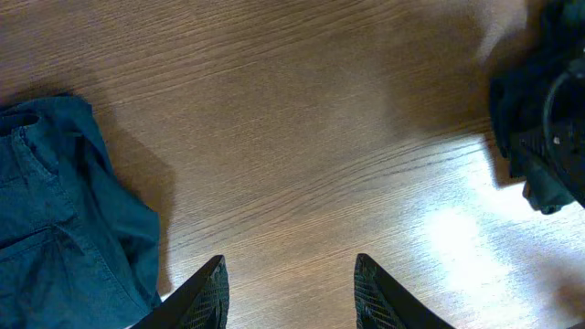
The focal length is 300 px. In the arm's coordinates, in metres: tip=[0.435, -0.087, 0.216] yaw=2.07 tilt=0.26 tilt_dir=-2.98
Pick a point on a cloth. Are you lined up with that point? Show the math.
Cloth: at (79, 229)
Spot straight below the gripper: (274, 152)
Gap right in the image ≈ -0.176 m
Gap up in the image ≈ -0.060 m
Image right, in the arm's axes = (cos(yaw), sin(yaw)) = (cos(2.07), sin(2.07)) = (-0.479, 0.878)
Image up, in the arm's axes = (-sin(yaw), cos(yaw)) = (-0.878, -0.479)
Move = gap right · image right + gap up · image up = -0.176 · (-0.479, 0.878) + (-0.060) · (-0.878, -0.479) = (0.137, -0.126) m
Goal = tip + move = (0.435, -0.087) + (0.137, -0.126) = (0.572, -0.213) m
Distance to move = √(0.137² + (-0.126)²) = 0.186 m
Lined up (within 0.02 m)? 0.186 ≥ 0.02, so no
